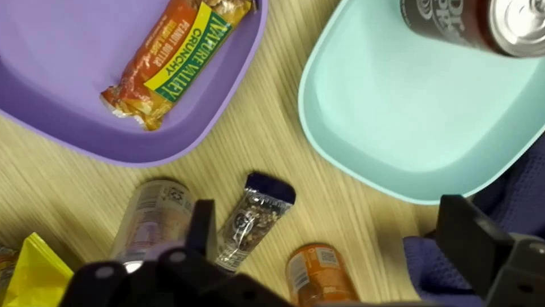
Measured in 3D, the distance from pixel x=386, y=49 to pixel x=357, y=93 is 4 centimetres.
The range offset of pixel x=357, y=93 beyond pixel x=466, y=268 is 18 centimetres.
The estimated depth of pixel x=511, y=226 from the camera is 34 centimetres.
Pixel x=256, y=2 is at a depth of 27 centimetres.
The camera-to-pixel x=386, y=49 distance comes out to 31 centimetres.
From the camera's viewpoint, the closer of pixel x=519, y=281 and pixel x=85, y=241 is pixel x=519, y=281.
